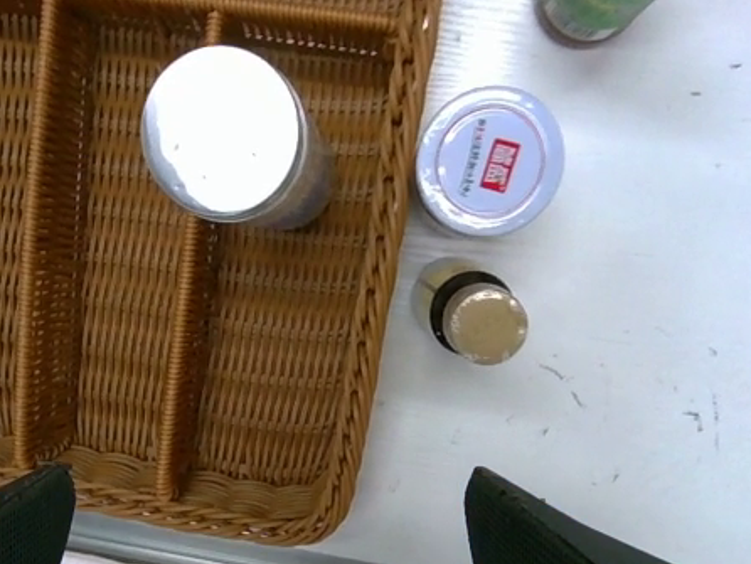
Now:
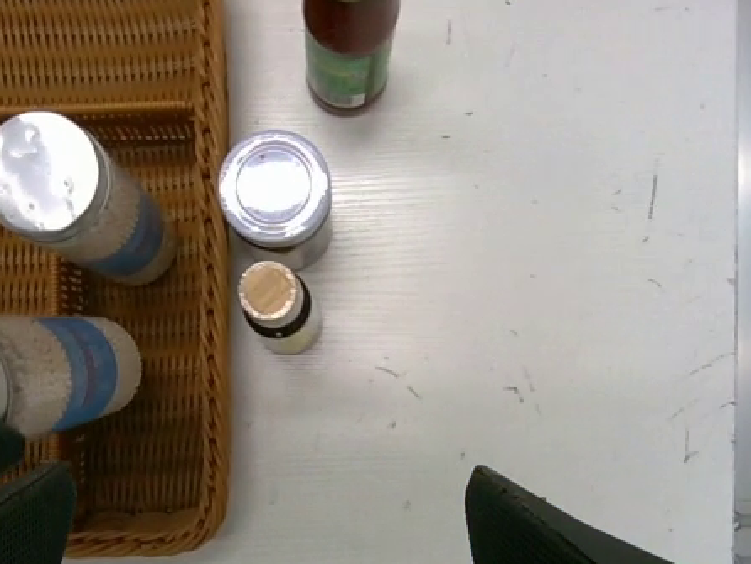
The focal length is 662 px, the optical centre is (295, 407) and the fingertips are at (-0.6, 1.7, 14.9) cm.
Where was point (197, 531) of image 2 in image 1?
[314, 528]
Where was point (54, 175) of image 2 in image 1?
[242, 142]
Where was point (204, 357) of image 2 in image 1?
[354, 340]
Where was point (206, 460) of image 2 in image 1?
[336, 454]
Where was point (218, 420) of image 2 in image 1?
[357, 413]
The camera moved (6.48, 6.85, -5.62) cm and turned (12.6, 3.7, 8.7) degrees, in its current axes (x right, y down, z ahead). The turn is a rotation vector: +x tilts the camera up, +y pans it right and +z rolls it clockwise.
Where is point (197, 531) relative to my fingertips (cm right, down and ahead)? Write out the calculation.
Same point in image 1: (314, 528)
Lens distortion: small
With the camera's turn undone = (314, 528) rotated by (-12.6, -3.7, -8.7) degrees = (302, 685)
Disparity in y = 685 - 531 = 154 px
Pixels from centre = 685 - 407 = 278 px
Depth = (focal length * move down - pixels from centre * move ahead) / disparity = (662 * 6.85 - 278 * (-5.62)) / 154 = (4534.7 - (-1562.36)) / 154 = 6097.06 / 154 = 39.6 cm
Right of the camera = (x - centre x) * depth / focal length = (197 - 295) * 39.6 / 662 = -5.9 cm
Down from the camera = (y - centre y) * depth / focal length = (531 - 407) * 39.6 / 662 = 7.4 cm
Offset = (right, down, depth) - fingertips = (-5.9, 7.4, 39.6) - (-0.6, 1.7, 14.9) = (-5.3, 5.7, 24.7) cm
Would closing now pinch that exact spot? no
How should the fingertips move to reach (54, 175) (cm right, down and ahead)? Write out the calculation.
Same point in image 1: (242, 142)
Lens distortion: small
With the camera's turn undone = (242, 142) rotated by (-12.6, -3.7, -8.7) degrees = (176, 311)
Disparity in y = 311 - 175 = 136 px
Pixels from centre = 311 - 407 = -96 px
Depth = (focal length * move down - pixels from centre * move ahead) / disparity = (662 * 6.85 - (-96) * (-5.62)) / 136 = (4534.7 - 539.52) / 136 = 3995.18 / 136 = 29.4 cm
Right of the camera = (x - centre x) * depth / focal length = (54 - 295) * 29.4 / 662 = -10.7 cm
Down from the camera = (y - centre y) * depth / focal length = (175 - 407) * 29.4 / 662 = -10.3 cm
Offset = (right, down, depth) - fingertips = (-10.7, -10.3, 29.4) - (-0.6, 1.7, 14.9) = (-10.1, -12.0, 14.5) cm
Would closing now pinch that exact spot? no
